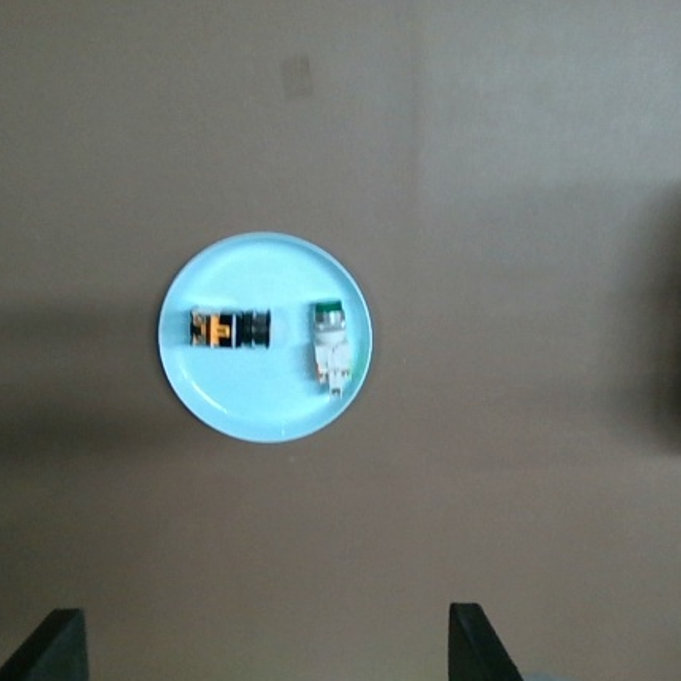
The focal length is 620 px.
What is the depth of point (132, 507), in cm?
60.2
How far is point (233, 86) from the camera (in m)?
0.49
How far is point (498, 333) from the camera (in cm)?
55.2
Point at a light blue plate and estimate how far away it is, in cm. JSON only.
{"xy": [258, 395], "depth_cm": 56.4}
